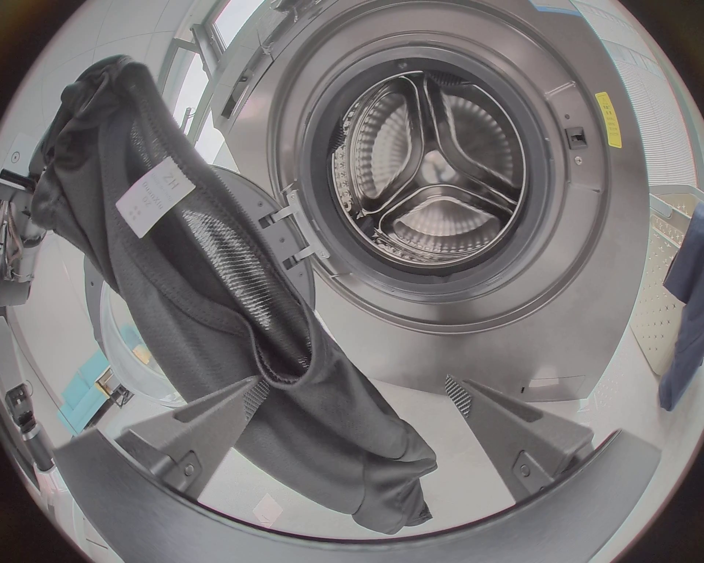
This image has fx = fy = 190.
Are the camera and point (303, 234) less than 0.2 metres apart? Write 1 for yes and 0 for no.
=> 0
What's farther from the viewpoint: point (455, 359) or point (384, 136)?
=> Point (384, 136).
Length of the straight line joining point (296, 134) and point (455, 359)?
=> ~0.453 metres.
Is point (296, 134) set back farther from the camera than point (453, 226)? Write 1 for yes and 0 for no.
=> 0
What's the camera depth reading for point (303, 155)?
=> ~0.241 metres.
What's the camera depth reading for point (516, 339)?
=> ~0.218 metres.
